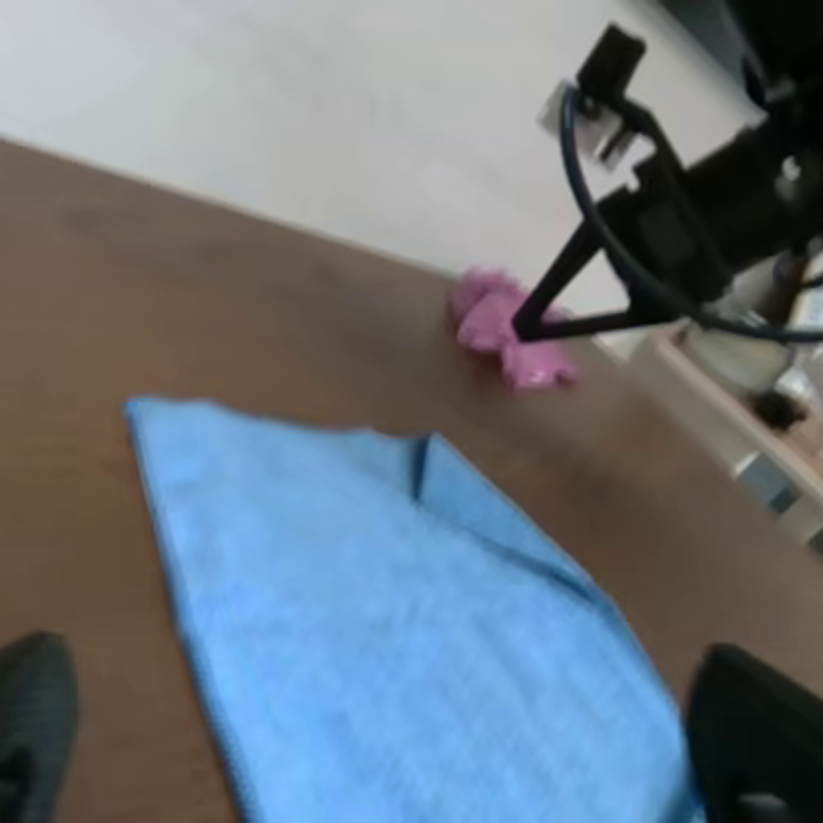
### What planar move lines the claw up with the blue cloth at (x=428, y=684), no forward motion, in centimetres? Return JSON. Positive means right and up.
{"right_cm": 2.6, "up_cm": -20.5}

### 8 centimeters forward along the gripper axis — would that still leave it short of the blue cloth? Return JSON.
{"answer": true}

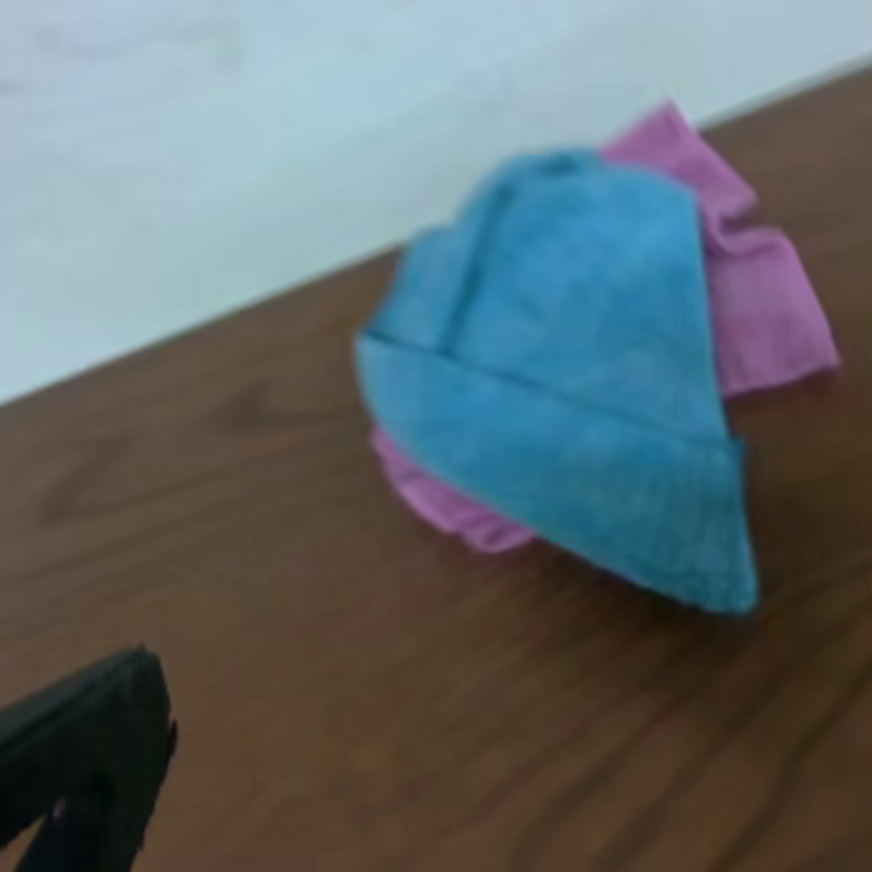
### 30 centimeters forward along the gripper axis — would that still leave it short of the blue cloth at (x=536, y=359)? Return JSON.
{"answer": false}

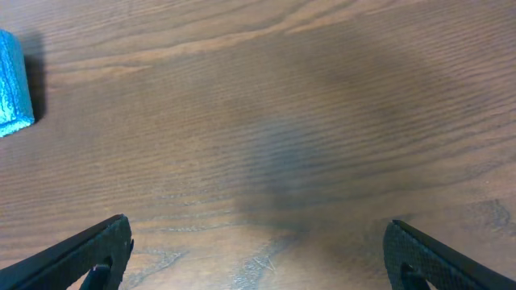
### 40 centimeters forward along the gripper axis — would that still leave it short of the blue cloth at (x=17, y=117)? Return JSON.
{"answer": false}

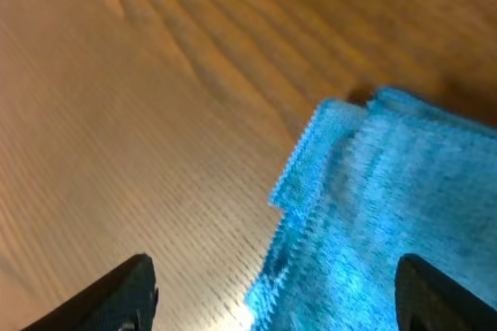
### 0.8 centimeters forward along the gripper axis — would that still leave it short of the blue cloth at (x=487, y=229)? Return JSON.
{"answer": true}

